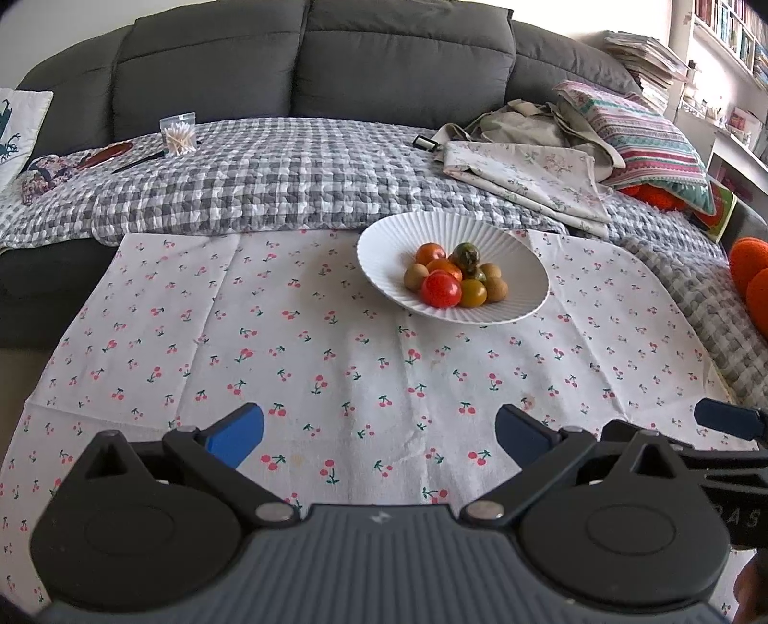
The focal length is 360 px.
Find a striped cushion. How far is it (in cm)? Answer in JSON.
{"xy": [657, 152], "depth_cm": 52.5}
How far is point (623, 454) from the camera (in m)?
0.070
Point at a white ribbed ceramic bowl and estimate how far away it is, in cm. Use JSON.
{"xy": [388, 246], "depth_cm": 40.3}
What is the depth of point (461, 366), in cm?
31.4
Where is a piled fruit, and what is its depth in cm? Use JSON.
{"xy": [454, 280], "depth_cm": 32.6}
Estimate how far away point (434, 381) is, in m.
0.301
